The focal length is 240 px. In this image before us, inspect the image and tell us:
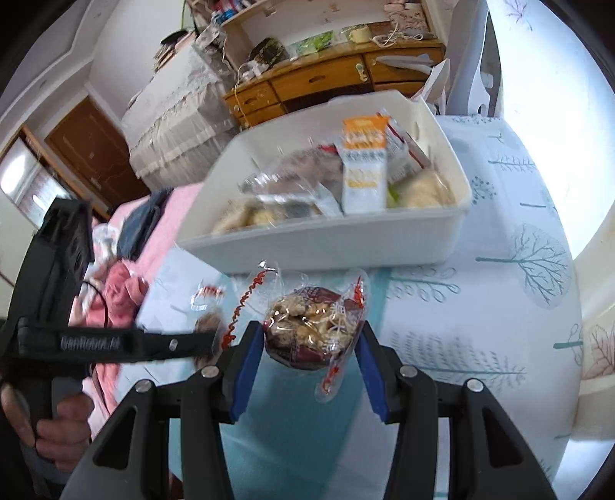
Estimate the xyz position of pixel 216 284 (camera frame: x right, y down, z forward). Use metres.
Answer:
(-0.127, 0.027, 0.309)

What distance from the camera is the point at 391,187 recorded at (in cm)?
23.3

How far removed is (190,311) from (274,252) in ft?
0.589

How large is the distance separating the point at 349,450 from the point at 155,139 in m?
2.039

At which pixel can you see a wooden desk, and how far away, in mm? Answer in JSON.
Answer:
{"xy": [327, 82], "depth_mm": 827}

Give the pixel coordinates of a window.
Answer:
[545,77]

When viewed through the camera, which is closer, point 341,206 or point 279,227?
point 279,227

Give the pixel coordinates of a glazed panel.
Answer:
(27, 180)

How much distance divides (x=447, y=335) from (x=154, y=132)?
2.087m

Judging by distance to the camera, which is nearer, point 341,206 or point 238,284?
point 341,206

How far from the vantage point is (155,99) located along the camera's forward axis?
3.792 feet

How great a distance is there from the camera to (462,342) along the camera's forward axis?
0.160 m

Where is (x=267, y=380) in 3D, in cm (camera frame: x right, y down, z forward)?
(-4.1, 11.4, 21.2)

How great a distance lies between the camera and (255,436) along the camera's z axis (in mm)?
183

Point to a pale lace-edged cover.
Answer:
[177,115]

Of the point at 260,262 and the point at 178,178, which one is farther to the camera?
the point at 178,178

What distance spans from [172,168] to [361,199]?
191.0cm

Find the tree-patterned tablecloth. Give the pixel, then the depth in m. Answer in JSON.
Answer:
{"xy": [499, 239], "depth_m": 0.184}

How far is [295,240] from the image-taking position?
0.199m

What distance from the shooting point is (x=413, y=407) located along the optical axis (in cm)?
5.6

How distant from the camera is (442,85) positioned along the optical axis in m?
0.368

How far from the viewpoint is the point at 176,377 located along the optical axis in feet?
0.839

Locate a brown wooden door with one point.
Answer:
(88, 142)
